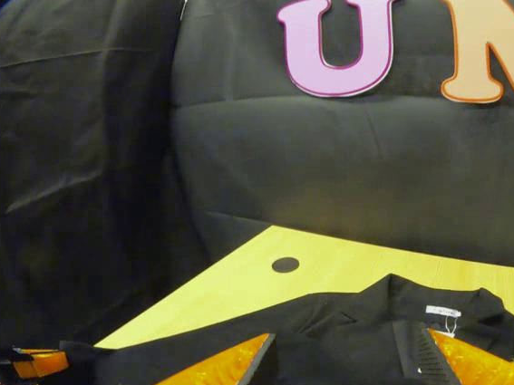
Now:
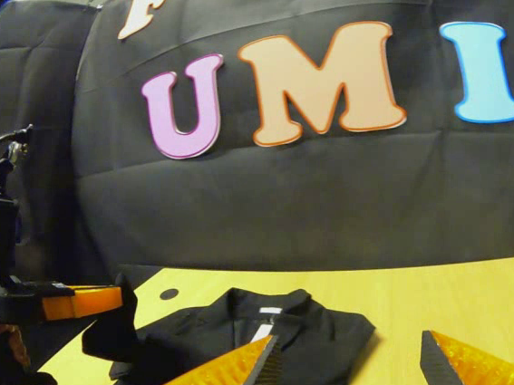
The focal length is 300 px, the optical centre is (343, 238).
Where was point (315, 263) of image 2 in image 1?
[478, 252]
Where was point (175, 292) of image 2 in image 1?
[294, 263]
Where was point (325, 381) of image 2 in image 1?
out of view
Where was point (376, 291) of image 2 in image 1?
out of view
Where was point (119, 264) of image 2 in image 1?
[210, 211]
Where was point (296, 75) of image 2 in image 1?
[504, 29]
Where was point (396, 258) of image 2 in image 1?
out of view
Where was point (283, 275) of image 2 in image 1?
[438, 261]
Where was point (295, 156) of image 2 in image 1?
[484, 121]
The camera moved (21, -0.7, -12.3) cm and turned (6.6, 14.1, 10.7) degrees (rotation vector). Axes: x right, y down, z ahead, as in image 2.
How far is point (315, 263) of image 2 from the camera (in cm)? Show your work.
In image 1: (478, 252)
Lens distortion: too large to triangulate
Estimated depth ≈ 76.3 cm
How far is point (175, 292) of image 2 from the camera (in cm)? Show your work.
In image 1: (294, 263)
Lens distortion: too large to triangulate
Estimated depth ≈ 66.2 cm
